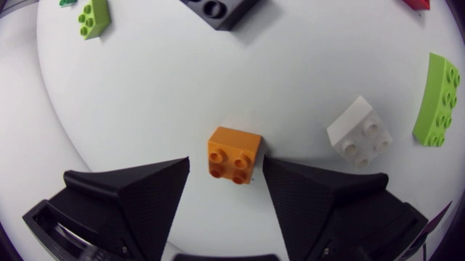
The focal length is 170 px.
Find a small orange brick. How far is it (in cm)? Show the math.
Location: (234, 154)
Edges: (207, 149), (255, 161)
Size in pixels = sqrt((255 - 207)**2 + (161 - 149)**2) = 49 px
Real size ~ 3.1 cm
Depth = focal length * real size / size in pixels = 170 * 3.1 / 49 = 10.8 cm
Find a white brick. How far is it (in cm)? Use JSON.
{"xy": [360, 133], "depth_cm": 6.4}
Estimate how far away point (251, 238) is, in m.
0.198
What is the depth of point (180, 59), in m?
0.103
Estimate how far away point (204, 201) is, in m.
0.177
